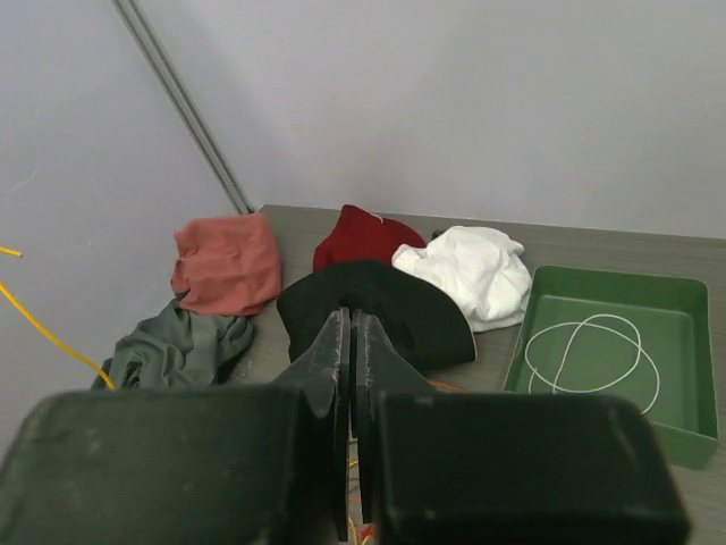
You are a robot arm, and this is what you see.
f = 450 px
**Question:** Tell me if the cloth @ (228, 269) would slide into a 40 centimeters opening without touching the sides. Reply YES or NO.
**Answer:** YES.

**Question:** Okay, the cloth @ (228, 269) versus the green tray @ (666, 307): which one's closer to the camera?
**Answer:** The green tray.

